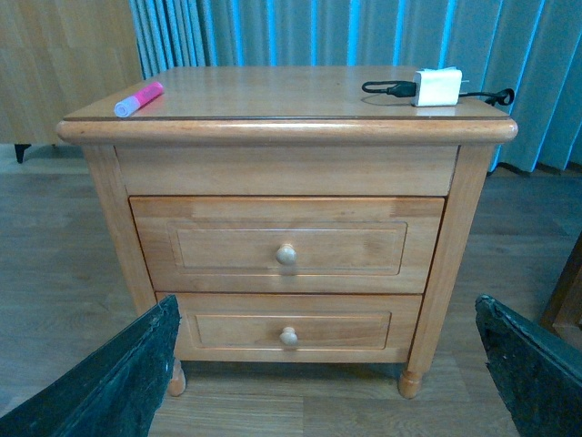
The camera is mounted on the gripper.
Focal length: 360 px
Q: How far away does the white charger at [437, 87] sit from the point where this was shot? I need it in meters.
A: 0.403 meters
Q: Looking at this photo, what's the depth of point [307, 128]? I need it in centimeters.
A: 37.2 centimeters
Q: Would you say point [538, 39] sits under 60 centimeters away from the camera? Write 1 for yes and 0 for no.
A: 0
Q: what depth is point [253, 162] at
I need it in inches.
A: 15.8 inches
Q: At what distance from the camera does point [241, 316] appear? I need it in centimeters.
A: 52.8 centimeters
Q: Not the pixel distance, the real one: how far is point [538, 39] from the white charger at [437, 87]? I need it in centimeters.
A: 131.1 centimeters
